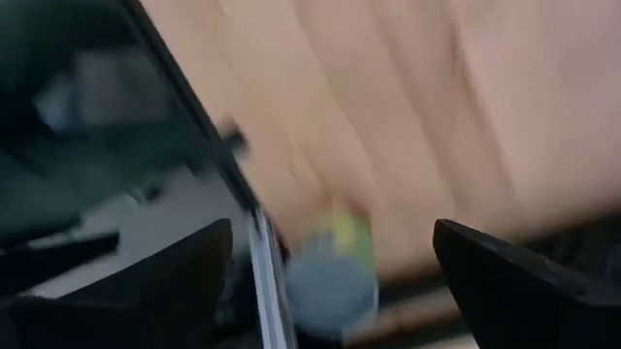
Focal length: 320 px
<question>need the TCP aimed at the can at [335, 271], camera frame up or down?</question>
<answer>down</answer>
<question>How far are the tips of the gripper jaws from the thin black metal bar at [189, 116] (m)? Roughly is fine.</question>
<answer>0.20</answer>
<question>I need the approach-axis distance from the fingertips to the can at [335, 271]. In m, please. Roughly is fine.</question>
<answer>0.07</answer>
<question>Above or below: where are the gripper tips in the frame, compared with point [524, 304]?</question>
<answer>above</answer>
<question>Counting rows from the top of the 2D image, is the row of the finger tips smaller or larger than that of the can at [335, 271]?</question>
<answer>smaller</answer>
